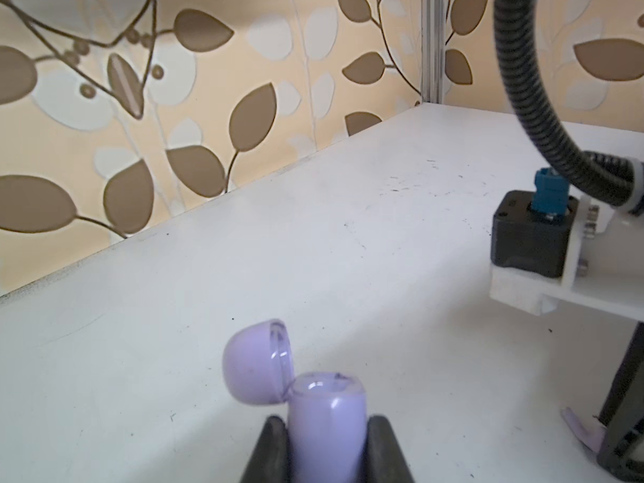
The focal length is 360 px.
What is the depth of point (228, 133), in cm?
57.5
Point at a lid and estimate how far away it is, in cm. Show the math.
Pixel: (256, 355)
Opposite edges: (222, 368), (292, 359)
Apparent size = √((292 − 222)² + (368 − 359)²) = 71 px
Real size ≈ 1.9 cm
Depth = focal length × real size ÷ apparent size = 360 × 1.9 ÷ 71 = 9.6 cm
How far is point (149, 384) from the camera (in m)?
0.292
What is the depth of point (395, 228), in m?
0.414
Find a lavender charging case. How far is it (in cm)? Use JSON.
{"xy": [323, 397], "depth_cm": 8.3}
